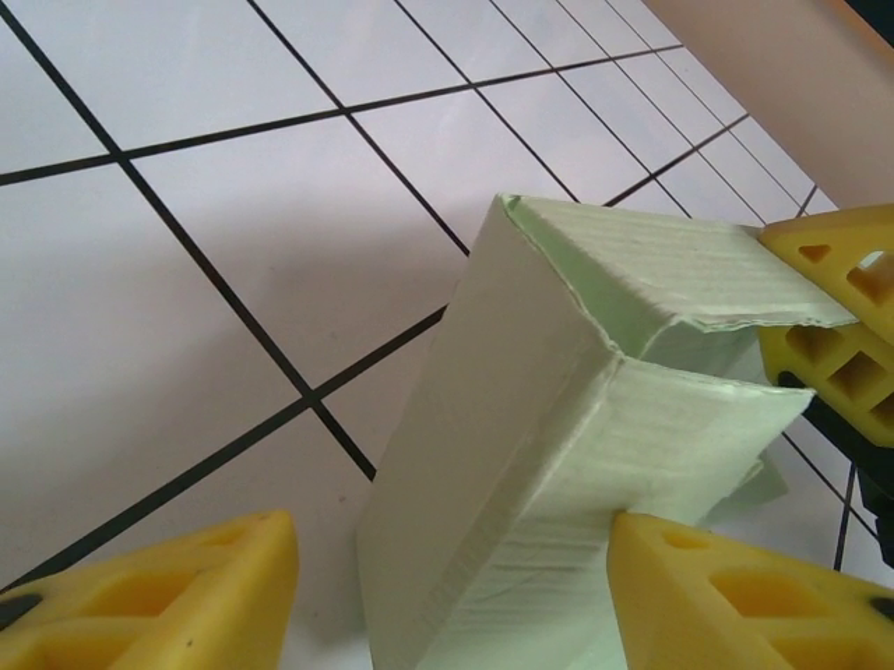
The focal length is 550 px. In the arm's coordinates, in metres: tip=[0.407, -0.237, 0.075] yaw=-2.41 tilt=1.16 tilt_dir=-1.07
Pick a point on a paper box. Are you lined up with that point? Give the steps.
Paper box: pixel (559, 420)
Where the gripper would land if lowered vertically: (452, 539)
Offset right in the image: about 0.000 m
Offset up in the image: about 0.008 m
Image right, in the arm's axes = (cos(yaw), sin(yaw)) = (cos(-2.41), sin(-2.41)) = (-0.744, -0.668)
Image up, in the arm's axes = (-sin(yaw), cos(yaw)) = (0.668, -0.744)
Move = offset right * image right + offset up * image up = 0.000 * (-0.744, -0.668) + 0.008 * (0.668, -0.744) = (0.005, -0.006) m
Target = tip + move = (0.407, -0.237) + (0.005, -0.006) = (0.412, -0.243) m
Distance to move = sqrt(0.005^2 + (-0.006)^2) = 0.008 m
Lined up (within 0.02 m)? 0.008 < 0.02, so yes
